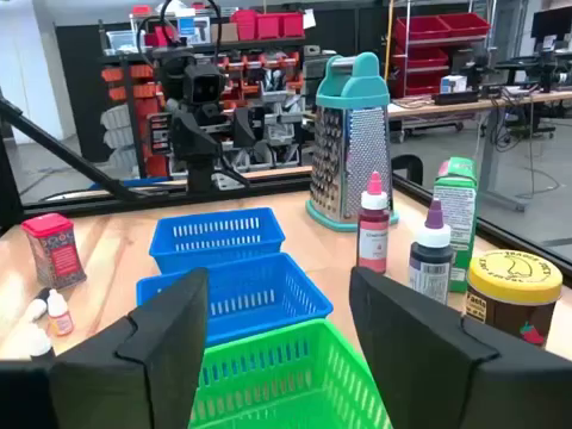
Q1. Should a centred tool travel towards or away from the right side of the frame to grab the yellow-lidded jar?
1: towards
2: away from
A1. 1

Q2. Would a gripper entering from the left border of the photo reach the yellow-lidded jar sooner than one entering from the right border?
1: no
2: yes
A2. 1

